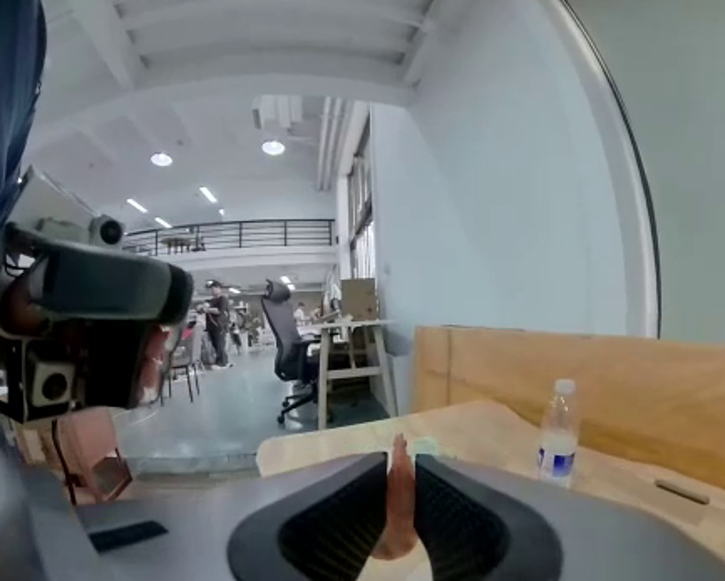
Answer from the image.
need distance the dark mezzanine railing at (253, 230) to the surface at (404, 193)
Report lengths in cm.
534.6
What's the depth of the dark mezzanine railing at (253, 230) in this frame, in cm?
626.1
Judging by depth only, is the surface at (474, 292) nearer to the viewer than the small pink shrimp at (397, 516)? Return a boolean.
false
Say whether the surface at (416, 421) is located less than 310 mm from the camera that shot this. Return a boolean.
false
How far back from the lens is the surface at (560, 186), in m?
0.596
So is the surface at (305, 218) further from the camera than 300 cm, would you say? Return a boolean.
true
